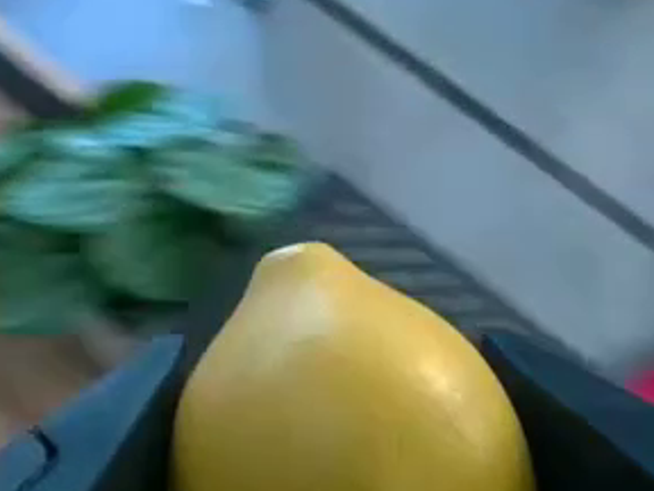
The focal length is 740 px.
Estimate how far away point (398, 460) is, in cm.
7.4
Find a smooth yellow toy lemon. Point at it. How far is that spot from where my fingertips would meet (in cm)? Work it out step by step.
Where the fingertips would meet: pixel (346, 358), depth ≈ 10.9 cm
Smooth yellow toy lemon: pixel (350, 444), depth ≈ 7.5 cm
Forward = object depth − fingertip depth = 7.5 − 10.9 = -3.4 cm
Right of the fingertips ≈ -0.3 cm
Down from the fingertips ≈ 0.3 cm
Distance = √(forward² + right² + down²) = √((-3.4)² + (-0.3)² + 0.3²) = 3.4 cm
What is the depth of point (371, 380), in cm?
7.8
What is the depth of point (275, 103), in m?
1.72
